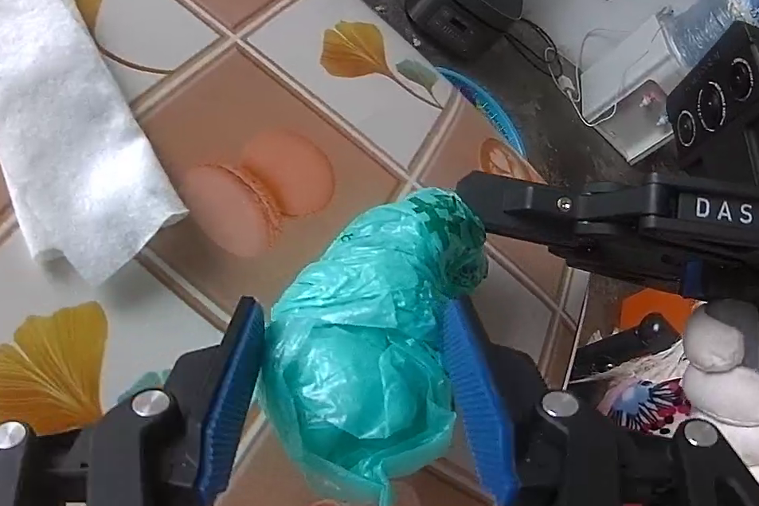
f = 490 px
Input: If an object at the centre and the white cloth glove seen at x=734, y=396 were listed from right to left, would the white cloth glove be listed before or after the centre object?
Output: before
Input: In a top-bottom mirrored copy of this photo, which side shows the white cloth glove, left or right?
Output: right
